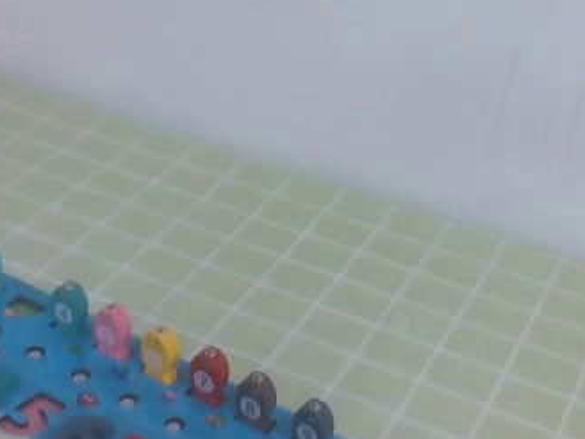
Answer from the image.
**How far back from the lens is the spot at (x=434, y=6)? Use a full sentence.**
The camera depth at the spot at (x=434, y=6) is 816 mm.

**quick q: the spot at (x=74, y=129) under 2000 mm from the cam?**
yes

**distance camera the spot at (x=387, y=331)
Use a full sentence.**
The distance from the camera to the spot at (x=387, y=331) comes out to 766 mm.

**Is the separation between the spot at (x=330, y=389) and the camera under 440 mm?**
no

